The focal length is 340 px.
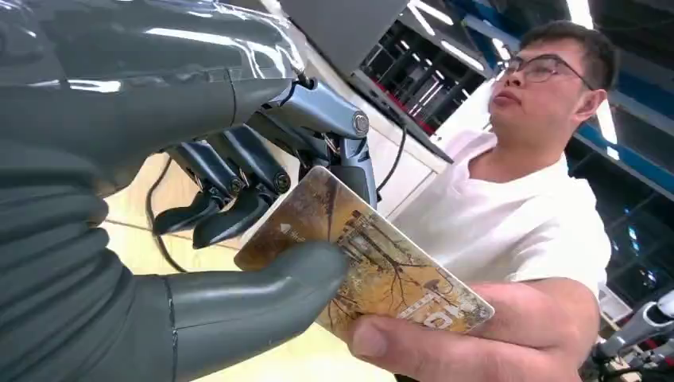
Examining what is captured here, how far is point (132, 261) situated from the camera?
326 mm

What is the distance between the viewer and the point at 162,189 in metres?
0.43

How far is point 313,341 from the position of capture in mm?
417

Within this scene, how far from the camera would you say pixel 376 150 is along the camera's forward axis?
0.43 m

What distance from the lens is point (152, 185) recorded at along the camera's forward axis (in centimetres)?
41.8

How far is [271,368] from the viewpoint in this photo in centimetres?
34.8

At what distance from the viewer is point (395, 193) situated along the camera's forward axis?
502mm

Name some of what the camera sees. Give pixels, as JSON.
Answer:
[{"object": "card", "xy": [362, 263]}]

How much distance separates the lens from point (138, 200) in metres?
0.39
